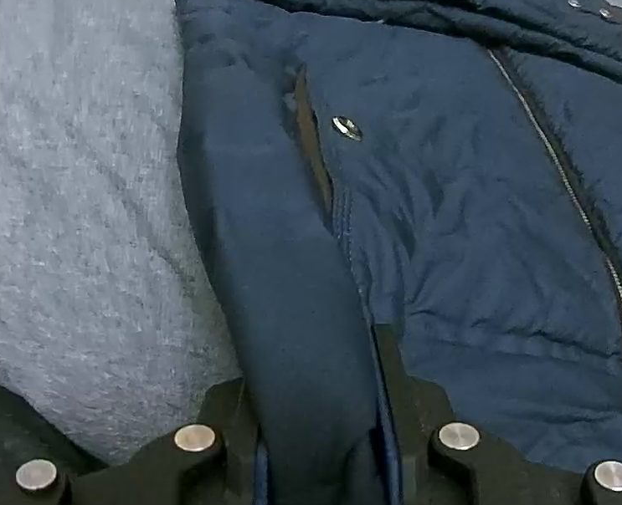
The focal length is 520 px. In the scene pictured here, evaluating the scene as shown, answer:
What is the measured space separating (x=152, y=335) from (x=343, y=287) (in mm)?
72

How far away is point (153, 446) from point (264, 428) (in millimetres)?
21

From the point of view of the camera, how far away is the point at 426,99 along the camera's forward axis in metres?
0.258

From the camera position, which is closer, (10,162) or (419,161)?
(10,162)

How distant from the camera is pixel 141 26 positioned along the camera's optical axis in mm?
262

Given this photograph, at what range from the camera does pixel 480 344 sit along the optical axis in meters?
0.174

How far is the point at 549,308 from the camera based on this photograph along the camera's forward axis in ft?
0.608

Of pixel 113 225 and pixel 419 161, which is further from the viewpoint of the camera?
pixel 419 161

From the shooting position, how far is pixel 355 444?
9.0 centimetres

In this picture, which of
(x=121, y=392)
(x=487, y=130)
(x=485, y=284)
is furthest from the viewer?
(x=487, y=130)

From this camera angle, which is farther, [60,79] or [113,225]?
[60,79]

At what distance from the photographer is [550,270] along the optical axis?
0.650 feet

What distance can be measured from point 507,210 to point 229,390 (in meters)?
0.161

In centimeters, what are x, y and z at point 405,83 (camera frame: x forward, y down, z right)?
(26.3, -9.1, 5.1)

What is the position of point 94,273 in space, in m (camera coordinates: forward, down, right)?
(0.159, 0.008, -0.071)

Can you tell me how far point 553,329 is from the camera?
7.07 inches

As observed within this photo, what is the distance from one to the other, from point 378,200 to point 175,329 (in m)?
0.094

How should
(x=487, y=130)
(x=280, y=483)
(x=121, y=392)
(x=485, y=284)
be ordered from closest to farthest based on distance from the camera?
(x=280, y=483)
(x=121, y=392)
(x=485, y=284)
(x=487, y=130)

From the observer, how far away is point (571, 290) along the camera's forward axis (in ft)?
0.632

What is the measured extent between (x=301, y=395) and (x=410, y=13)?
283mm

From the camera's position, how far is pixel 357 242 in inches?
7.24

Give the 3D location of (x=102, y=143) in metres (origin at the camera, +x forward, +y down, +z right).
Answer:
(0.194, -0.043, -0.085)
